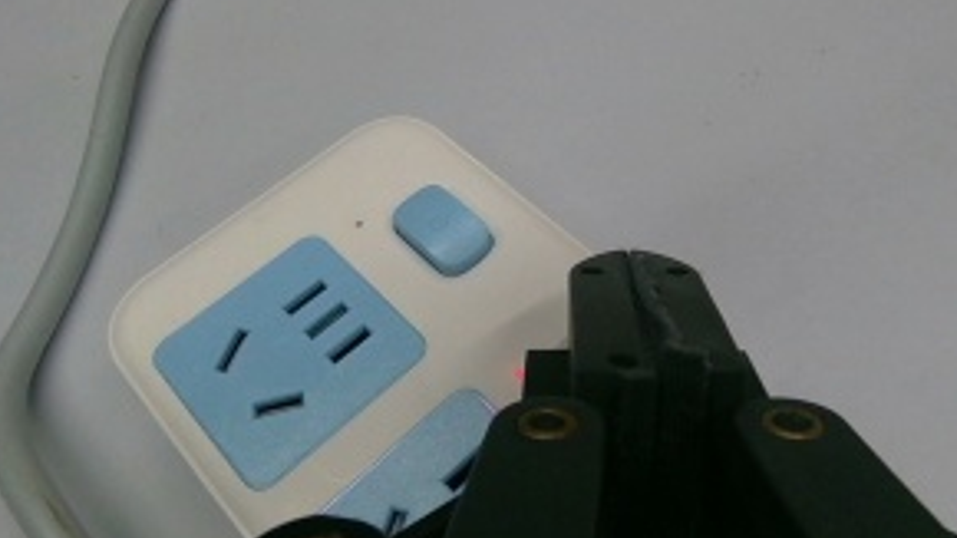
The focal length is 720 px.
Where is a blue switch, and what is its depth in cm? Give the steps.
Pixel: (440, 226)
Edge pixels: (419, 254), (468, 205)
Span in the image = √((468 - 419)² + (254 - 205)²) = 69 px
Real span ≈ 1.2 cm
Distance from the camera = focal length · real span / span in the image = 720 · 1.2 / 69 = 12.5 cm
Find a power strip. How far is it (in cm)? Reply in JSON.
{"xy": [275, 361], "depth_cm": 11.6}
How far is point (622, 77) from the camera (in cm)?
18.3
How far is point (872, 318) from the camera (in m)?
0.148
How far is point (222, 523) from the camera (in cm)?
13.2
